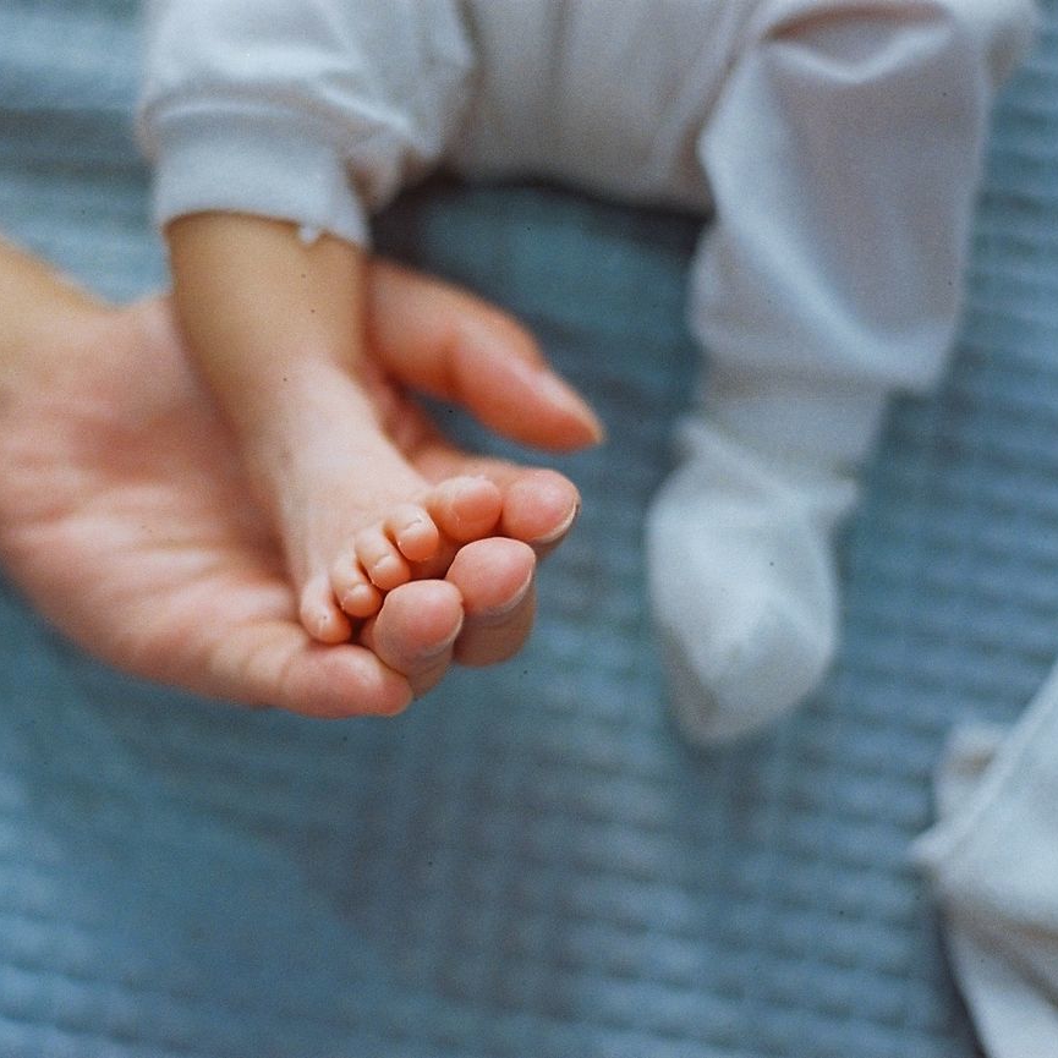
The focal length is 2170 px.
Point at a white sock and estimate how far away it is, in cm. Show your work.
Pixel: (744, 582)
Endpoints: (738, 736), (747, 448)
Span in pixels = sqrt((747 - 738)^2 + (736 - 448)^2) = 288 px
Physical span ≈ 7.2 cm
Distance from the camera = focal length * physical span / span in pixels = 2170 * 7.2 / 288 = 54.2 cm
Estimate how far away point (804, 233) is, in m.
0.529
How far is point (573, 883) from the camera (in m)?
0.552
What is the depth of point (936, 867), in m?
0.538
